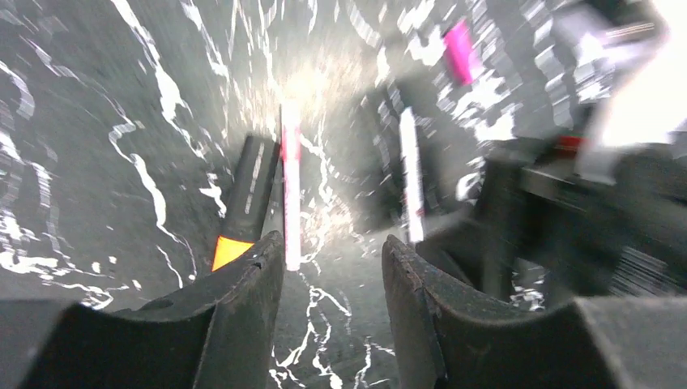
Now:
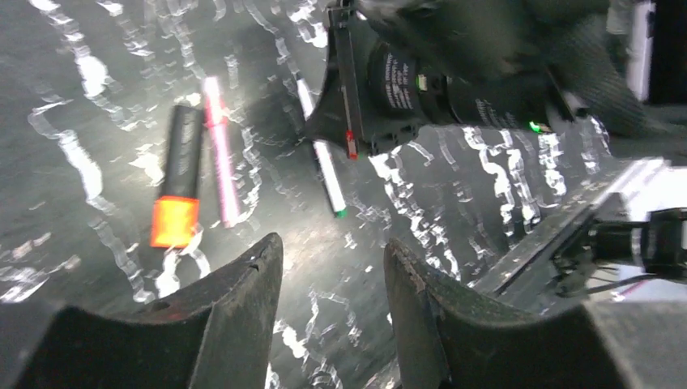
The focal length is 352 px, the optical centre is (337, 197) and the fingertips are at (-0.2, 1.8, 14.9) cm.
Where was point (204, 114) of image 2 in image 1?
[279, 144]
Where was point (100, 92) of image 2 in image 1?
[176, 113]
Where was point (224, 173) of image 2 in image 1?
[293, 213]
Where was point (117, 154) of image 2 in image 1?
[188, 180]
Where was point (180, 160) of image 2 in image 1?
[246, 198]
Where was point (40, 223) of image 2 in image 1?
[110, 244]
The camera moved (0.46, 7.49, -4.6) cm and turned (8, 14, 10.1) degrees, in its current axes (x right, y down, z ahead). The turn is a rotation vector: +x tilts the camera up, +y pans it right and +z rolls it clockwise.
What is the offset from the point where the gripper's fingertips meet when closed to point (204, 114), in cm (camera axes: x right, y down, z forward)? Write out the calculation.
Same point in image 1: (279, 144)
Lens distortion: small
Corrected for the turn = (279, 144) rotated by (-8, -14, -10.1) degrees = (182, 211)
Parallax in y = 211 − 114 = 97 px
Pixels from centre = 211 − 197 = 14 px
Depth = (focal length × move down − pixels from centre × move ahead) / parallax = (352 × 7.49 − 14 × (-4.6)) / 97 = (2636.48 − (-64.4)) / 97 = 2700.88 / 97 = 27.8 cm
Right of the camera = (x − centre x) × depth / focal length = (204 − 337) × 27.8 / 352 = -10.5 cm
Down from the camera = (y − centre y) × depth / focal length = (114 − 197) × 27.8 / 352 = -6.6 cm
From the fingertips = (right, down, depth) − fingertips = (-10.5, -6.6, 27.8) − (-0.2, 1.8, 14.9) = (-10.3, -8.4, 12.9) cm
Between the fingers? no
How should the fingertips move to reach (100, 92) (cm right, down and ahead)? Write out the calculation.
Same point in image 1: (176, 113)
Lens distortion: small
Corrected for the turn = (176, 113) rotated by (-8, -14, -10.1) degrees = (51, 196)
Parallax in y = 196 − 92 = 104 px
Pixels from centre = 196 − 197 = -1 px
Depth = (focal length × move down − pixels from centre × move ahead) / parallax = (352 × 7.49 − (-1) × (-4.6)) / 104 = (2636.48 − 4.6) / 104 = 2631.88 / 104 = 25.3 cm
Right of the camera ≈ -17.2 cm
Down from the camera ≈ -7.7 cm
From the fingertips = (right, down, depth) − fingertips = (-17.2, -7.7, 25.3) − (-0.2, 1.8, 14.9) = (-17.0, -9.5, 10.4) cm
Between the fingers? no
